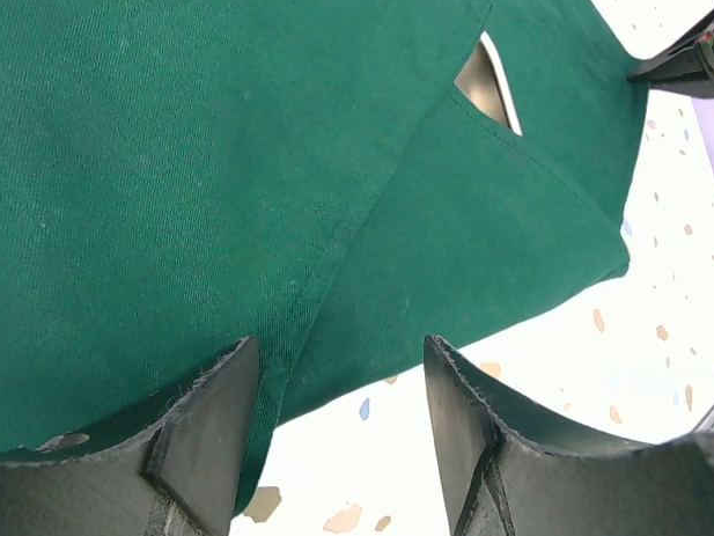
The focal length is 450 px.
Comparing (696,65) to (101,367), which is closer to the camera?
(101,367)

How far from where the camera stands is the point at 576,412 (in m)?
0.31

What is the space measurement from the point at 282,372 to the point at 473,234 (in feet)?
0.39

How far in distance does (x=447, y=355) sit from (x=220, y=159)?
101mm

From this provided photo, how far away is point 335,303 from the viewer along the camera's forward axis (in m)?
0.18

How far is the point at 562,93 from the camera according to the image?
35.0 centimetres

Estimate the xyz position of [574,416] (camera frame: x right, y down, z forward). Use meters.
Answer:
(0.151, 0.103, 0.306)

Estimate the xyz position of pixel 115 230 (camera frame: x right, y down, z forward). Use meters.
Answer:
(-0.074, -0.011, 0.138)

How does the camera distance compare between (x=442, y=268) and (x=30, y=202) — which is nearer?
(x=30, y=202)

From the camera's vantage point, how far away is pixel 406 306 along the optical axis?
0.21 meters

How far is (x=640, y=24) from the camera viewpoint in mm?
470

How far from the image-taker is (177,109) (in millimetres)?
150

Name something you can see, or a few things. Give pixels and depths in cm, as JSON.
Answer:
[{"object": "cloth", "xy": [221, 162], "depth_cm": 15.8}, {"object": "tray", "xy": [487, 81], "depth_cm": 25.0}]

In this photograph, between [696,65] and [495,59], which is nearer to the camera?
[495,59]

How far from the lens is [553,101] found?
13.53 inches

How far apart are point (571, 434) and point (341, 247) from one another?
123 millimetres

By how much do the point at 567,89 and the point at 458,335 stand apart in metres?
0.25

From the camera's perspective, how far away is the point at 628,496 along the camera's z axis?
0.04m
